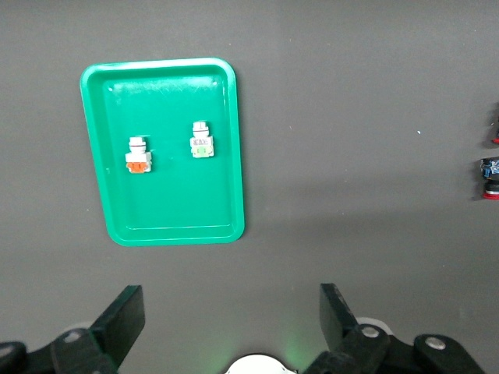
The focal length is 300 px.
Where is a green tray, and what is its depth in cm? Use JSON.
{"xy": [185, 202], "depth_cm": 58.7}
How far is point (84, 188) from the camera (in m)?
0.585
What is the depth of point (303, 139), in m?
0.553
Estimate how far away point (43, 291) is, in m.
0.648
